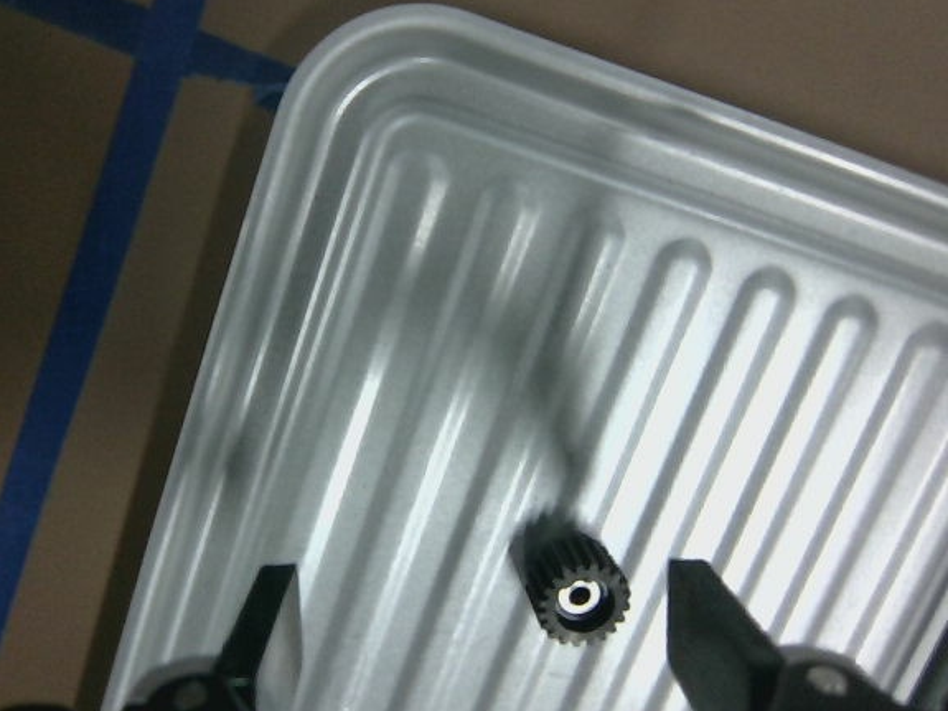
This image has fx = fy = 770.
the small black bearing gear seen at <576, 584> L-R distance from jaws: right: 2.2cm
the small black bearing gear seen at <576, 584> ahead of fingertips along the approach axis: 1.0cm
